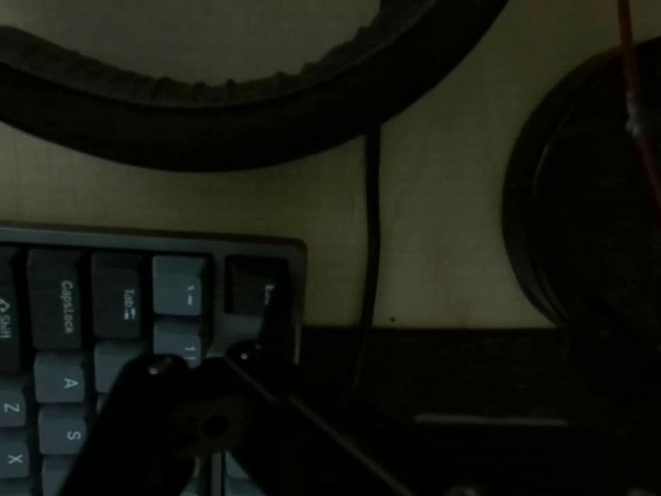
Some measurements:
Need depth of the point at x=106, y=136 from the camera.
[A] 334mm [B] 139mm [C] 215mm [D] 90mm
B
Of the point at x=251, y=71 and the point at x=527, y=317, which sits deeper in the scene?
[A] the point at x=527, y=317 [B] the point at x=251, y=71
A
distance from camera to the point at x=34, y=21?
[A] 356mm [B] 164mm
B
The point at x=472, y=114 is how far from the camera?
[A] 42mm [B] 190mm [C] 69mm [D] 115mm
B
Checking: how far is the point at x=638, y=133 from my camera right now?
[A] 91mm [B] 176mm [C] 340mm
B
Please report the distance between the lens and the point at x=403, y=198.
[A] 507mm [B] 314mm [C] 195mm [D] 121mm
C
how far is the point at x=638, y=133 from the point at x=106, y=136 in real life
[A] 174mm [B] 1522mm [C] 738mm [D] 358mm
A
